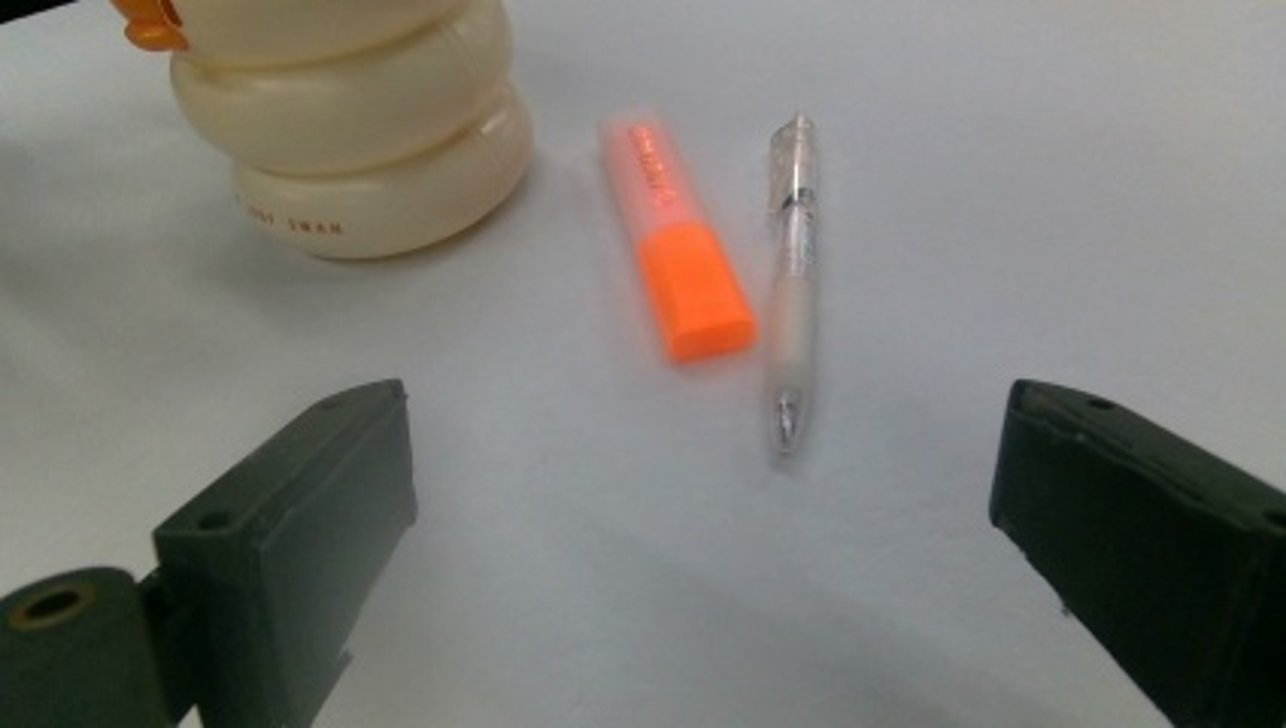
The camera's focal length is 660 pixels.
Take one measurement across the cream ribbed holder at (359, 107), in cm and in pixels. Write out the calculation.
Real size ≈ 9.9 cm
Edges: (195, 128), (532, 128)
Apparent size = 532 - 195 = 337 px
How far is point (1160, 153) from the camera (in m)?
0.218
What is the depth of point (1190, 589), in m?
0.063
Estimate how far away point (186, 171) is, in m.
0.271
